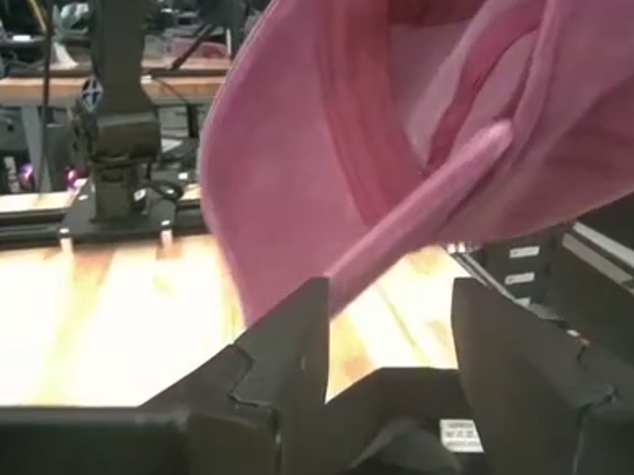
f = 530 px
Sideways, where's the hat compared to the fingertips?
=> left 0.001 m
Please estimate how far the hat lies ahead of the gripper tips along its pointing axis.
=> 0.030 m
